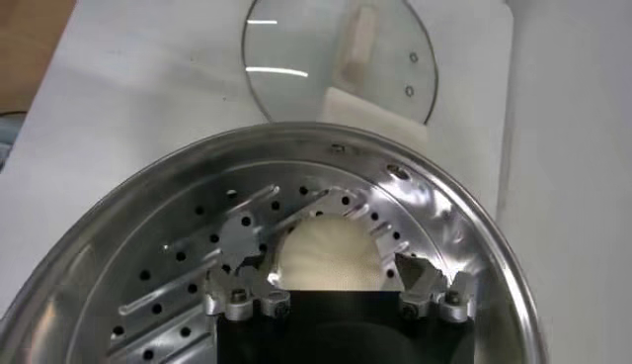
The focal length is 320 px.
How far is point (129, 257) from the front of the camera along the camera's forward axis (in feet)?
0.680

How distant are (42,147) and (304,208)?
300 mm

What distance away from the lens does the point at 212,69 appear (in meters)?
0.399

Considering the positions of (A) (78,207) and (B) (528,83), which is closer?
(A) (78,207)

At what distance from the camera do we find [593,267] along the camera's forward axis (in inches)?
13.54

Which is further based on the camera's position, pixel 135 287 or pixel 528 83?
pixel 528 83

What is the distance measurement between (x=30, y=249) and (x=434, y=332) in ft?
1.271

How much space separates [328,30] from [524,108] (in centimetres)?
31.9

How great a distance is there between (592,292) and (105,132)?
0.556 metres

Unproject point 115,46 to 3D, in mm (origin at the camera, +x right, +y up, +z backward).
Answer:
(-238, 159, -373)

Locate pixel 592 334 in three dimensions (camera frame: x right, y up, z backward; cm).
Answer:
(28.2, -15.6, -33.1)

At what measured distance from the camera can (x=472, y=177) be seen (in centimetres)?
47.1

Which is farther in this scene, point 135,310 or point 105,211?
point 135,310

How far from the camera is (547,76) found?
0.464 metres

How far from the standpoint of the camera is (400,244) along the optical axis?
259 millimetres

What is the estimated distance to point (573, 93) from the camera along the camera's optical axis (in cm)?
41.9

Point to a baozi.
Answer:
(326, 242)

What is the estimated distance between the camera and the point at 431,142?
18.16 inches

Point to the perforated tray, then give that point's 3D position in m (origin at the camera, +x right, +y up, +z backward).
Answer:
(179, 277), at (-0.096, -0.064, -0.220)
